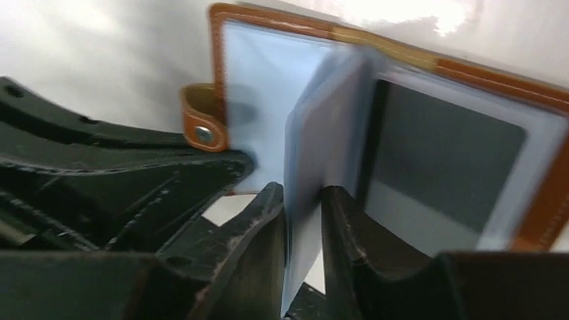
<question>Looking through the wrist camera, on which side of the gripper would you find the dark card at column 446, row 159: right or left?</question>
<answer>Right.</answer>
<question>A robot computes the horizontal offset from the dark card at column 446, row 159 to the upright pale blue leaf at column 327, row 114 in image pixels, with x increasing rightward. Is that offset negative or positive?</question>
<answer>Negative.</answer>
